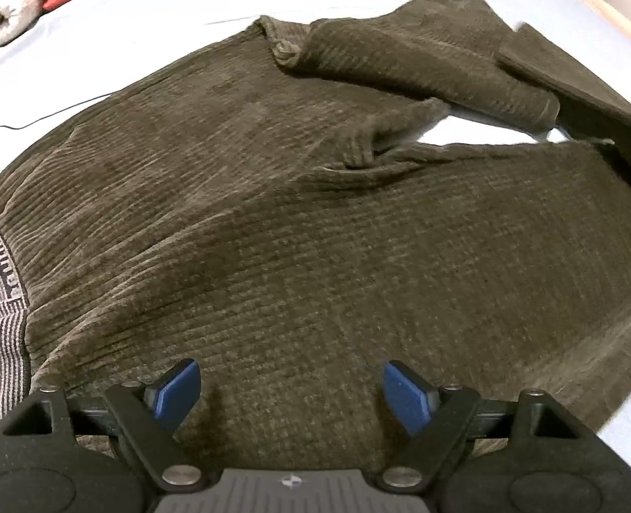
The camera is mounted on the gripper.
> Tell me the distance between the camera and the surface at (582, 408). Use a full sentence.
The camera's distance to the surface at (582, 408) comes out to 17.8cm.
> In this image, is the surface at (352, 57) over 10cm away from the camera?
Yes
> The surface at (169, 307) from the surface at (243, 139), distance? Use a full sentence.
The direct distance between the surface at (169, 307) and the surface at (243, 139) works out to 15.8cm.
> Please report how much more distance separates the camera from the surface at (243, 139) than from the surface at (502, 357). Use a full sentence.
The depth of the surface at (243, 139) minus the depth of the surface at (502, 357) comes out to 9.2cm.
